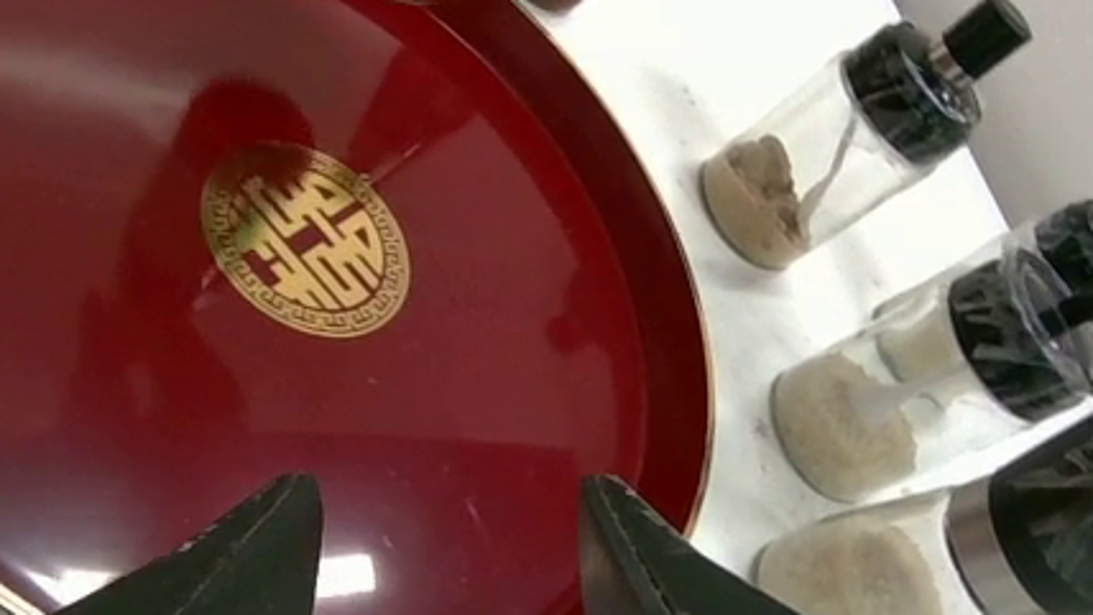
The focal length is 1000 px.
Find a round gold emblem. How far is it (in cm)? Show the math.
Position in the image: (305, 238)
Edges: (227, 161), (386, 320)
Apparent size = sqrt((386 - 227)**2 + (320 - 161)**2) = 225 px
Real size ~ 6.8 cm
Distance from the camera = focal length * real size / apparent size = 1000 * 6.8 / 225 = 30.2 cm
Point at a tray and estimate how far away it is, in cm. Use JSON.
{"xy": [118, 218], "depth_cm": 27.2}
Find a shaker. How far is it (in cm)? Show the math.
Position in the image: (872, 123)
Edges: (830, 63), (911, 184)
Apparent size = sqrt((911 - 830)**2 + (184 - 63)**2) = 146 px
Real size ~ 6.1 cm
Distance from the camera = focal length * real size / apparent size = 1000 * 6.1 / 146 = 41.8 cm
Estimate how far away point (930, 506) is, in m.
0.33
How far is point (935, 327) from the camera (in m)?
0.37
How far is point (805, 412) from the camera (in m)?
0.41
